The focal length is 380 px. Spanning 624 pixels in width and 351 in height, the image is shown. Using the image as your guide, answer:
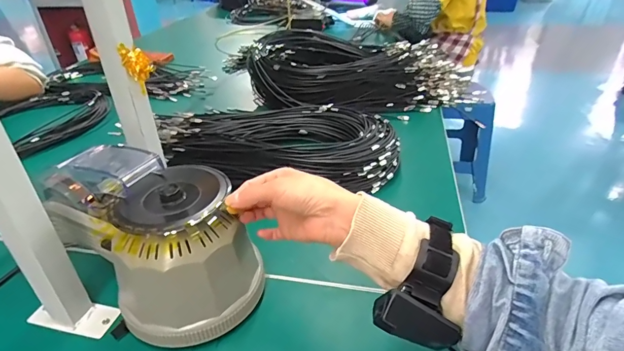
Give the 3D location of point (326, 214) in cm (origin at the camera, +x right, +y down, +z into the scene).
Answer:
(1.3, 3.5, 33.8)

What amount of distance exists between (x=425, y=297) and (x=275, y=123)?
0.534 meters

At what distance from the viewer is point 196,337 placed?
0.391 metres

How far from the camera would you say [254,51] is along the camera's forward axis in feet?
3.076

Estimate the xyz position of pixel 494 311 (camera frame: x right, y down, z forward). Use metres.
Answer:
(0.145, 0.108, 0.302)

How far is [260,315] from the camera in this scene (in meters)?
0.434

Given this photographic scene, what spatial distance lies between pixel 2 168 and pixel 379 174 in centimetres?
49.0

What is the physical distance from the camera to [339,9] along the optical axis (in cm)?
205.5

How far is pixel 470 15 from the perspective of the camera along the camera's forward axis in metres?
1.454

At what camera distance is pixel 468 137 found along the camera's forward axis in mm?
1778

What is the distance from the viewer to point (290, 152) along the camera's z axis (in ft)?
1.991

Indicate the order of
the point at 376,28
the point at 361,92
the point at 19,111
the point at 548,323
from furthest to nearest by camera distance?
the point at 376,28 → the point at 19,111 → the point at 361,92 → the point at 548,323

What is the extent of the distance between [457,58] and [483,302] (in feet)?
4.751

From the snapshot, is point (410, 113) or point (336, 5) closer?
point (410, 113)

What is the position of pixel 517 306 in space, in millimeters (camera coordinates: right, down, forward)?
(160, 102, 296)

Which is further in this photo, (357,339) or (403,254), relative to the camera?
(357,339)

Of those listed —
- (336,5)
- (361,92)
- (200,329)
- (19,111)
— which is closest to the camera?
(200,329)

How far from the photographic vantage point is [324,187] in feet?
1.127

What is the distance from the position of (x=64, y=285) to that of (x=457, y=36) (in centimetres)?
151.9

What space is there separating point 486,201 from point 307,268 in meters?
1.610

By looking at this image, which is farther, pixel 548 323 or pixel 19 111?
pixel 19 111

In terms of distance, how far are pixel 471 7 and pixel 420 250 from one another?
4.681ft

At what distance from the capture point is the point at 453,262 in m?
0.323
